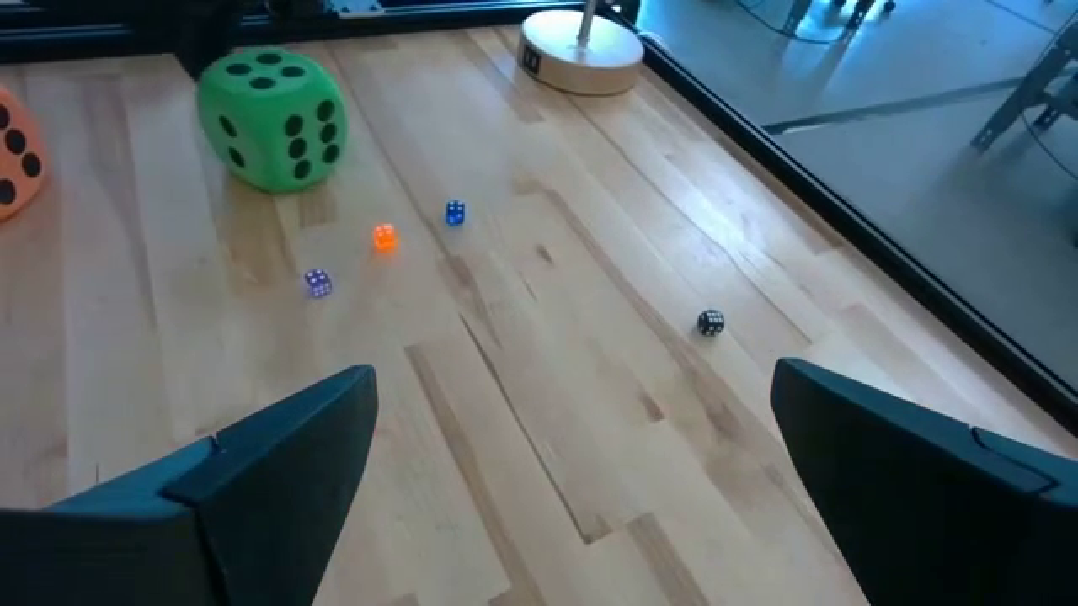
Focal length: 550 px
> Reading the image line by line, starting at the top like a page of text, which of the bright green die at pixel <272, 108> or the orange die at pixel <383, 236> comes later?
The orange die.
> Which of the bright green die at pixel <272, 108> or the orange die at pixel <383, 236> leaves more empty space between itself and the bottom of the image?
The bright green die.
